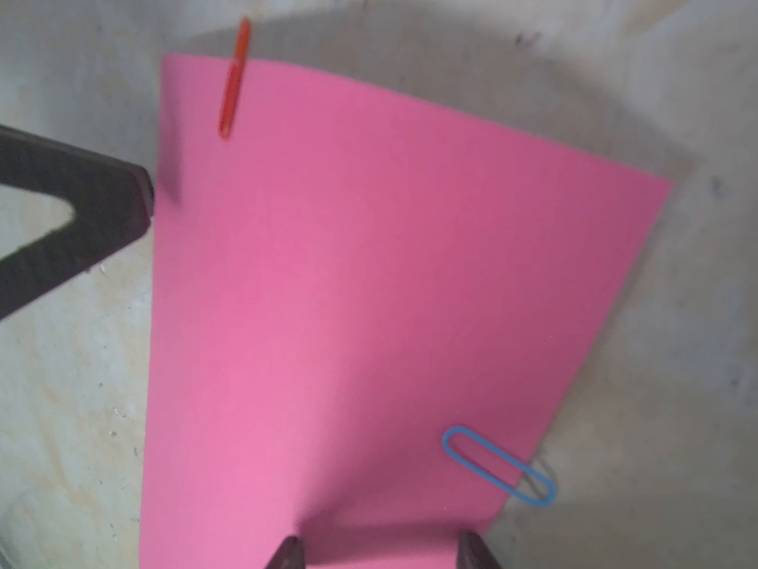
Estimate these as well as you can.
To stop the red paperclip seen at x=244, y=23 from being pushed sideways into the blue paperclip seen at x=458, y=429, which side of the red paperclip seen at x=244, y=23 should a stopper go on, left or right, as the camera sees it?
right
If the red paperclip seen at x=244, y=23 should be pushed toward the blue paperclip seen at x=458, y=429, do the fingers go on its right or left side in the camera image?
left
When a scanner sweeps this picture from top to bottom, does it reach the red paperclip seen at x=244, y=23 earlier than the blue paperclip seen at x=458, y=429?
yes
